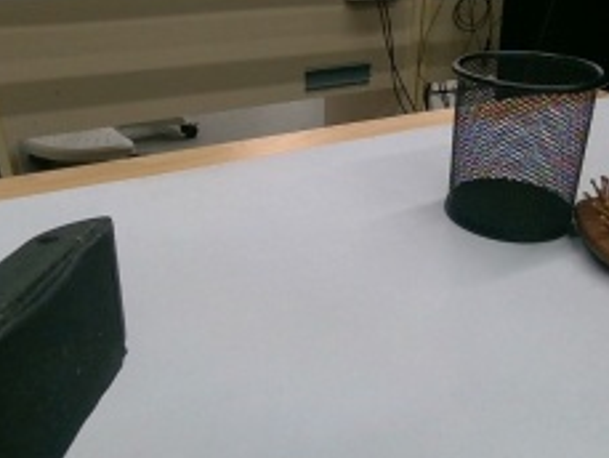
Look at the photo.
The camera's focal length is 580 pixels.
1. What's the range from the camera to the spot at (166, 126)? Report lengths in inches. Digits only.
90.8
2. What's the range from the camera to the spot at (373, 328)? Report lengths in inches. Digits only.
11.0
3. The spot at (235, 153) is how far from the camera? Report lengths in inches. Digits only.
20.8
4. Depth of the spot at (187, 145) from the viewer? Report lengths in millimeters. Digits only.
2161
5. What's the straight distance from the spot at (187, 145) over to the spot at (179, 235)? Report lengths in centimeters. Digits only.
186.4
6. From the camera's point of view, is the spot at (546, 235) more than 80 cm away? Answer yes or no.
no
